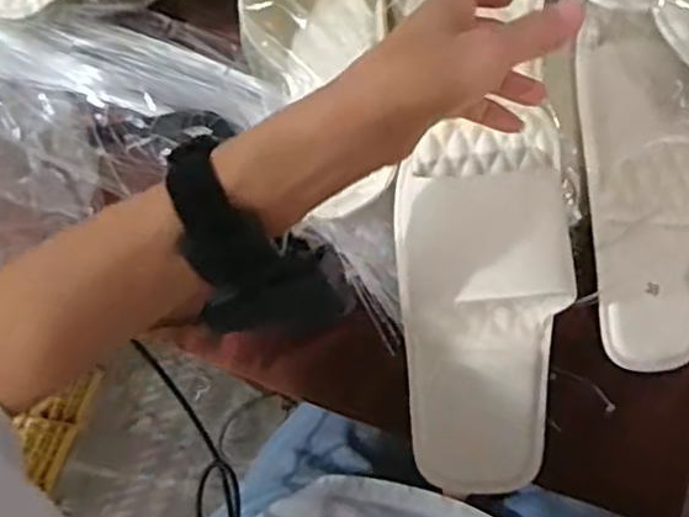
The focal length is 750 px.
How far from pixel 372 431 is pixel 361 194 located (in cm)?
31.2

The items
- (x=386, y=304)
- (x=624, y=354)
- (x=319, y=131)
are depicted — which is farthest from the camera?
(x=386, y=304)

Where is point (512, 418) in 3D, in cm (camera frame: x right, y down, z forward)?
(10.4, 9.9, 45.6)

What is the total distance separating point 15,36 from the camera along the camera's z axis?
56.1 cm

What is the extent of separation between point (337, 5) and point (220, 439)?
901 mm

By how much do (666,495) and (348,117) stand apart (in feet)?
1.035

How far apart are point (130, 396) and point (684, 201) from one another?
1.105 m

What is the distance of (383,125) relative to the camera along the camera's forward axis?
1.041 feet

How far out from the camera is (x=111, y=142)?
54.4 centimetres

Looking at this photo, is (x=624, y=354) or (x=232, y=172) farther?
(x=624, y=354)

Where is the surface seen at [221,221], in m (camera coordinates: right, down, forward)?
(-0.052, -0.016, 0.325)

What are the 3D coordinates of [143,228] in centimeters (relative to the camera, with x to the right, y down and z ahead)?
(-8.5, -1.2, 32.8)

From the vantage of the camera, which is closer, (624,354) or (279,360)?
(624,354)

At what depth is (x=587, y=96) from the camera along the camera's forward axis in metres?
0.453

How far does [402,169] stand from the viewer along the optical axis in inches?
17.73

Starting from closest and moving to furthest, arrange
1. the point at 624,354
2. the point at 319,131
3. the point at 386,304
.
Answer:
1. the point at 319,131
2. the point at 624,354
3. the point at 386,304

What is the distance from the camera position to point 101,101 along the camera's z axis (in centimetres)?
54.8

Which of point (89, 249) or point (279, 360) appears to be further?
point (279, 360)

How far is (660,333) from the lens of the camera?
1.484ft

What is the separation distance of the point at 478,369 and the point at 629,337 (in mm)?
94

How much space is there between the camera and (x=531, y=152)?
44.8 cm

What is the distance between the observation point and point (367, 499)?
65.0 centimetres

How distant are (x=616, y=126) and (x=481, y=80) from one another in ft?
0.512
